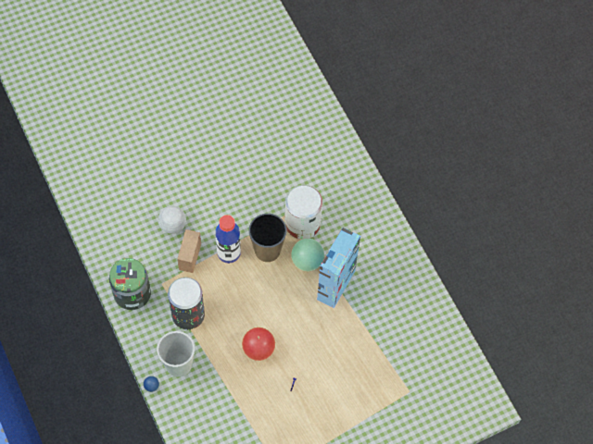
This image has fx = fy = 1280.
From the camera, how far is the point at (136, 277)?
Depth: 248 centimetres.
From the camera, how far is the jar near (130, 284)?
Depth: 248 centimetres.
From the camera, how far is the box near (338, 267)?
Depth: 243 centimetres.
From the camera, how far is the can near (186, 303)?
Depth: 244 centimetres.
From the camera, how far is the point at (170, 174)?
Depth: 270 centimetres.
